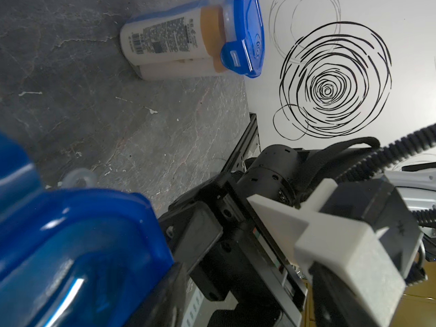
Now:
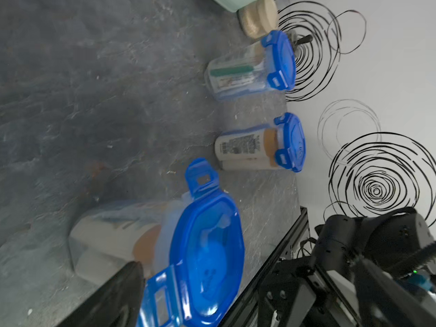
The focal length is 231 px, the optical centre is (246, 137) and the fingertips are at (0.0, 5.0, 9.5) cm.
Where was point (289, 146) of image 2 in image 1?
[244, 36]
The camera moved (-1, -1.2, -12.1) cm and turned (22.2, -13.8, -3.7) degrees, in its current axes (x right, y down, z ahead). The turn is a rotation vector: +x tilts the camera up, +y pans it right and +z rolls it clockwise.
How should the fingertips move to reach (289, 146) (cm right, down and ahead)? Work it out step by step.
Same point in image 1: (244, 36)
Lens distortion: small, but non-square pixels can throw off triangulation
Estimated depth ~ 33.8 cm
Right of the camera = (x - centre x) * depth / focal length = (289 - 246) * 33.8 / 231 = 6.3 cm
Down from the camera = (y - centre y) * depth / focal length = (146 - 137) * 33.8 / 231 = 1.3 cm
Offset = (right, down, depth) - fingertips = (6.3, 1.3, 33.8) - (0.0, 5.0, 9.5) = (6.3, -3.7, 24.3) cm
If I closed now, would that point be between the fingertips? no
